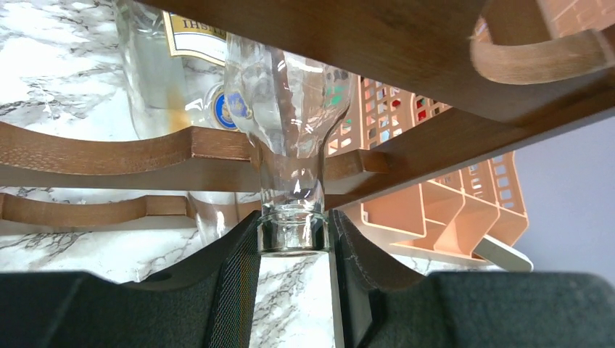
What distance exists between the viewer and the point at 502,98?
0.106 m

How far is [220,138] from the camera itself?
0.134 m

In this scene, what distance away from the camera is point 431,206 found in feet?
1.281

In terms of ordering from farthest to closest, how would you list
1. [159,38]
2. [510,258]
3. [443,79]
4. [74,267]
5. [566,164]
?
[566,164] > [510,258] > [159,38] > [74,267] > [443,79]

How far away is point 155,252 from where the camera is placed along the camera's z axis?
0.242 m

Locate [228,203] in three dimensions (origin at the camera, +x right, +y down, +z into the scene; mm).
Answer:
(-60, 19, 231)

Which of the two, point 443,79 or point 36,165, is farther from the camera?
point 36,165

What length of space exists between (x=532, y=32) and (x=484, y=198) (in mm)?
332

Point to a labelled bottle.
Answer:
(174, 58)

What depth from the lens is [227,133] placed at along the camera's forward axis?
0.137 meters

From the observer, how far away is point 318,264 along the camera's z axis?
0.325 meters

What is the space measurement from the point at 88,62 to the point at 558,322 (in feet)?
1.060

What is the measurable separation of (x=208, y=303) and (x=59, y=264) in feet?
0.674

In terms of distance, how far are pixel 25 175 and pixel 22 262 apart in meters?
0.128

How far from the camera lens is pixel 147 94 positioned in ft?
0.829

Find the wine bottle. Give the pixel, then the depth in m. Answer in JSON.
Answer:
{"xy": [290, 101], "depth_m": 0.121}

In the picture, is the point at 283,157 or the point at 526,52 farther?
the point at 283,157

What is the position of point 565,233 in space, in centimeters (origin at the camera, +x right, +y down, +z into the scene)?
(44.5, 9.8, 54.2)

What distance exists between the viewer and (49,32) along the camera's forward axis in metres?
0.245
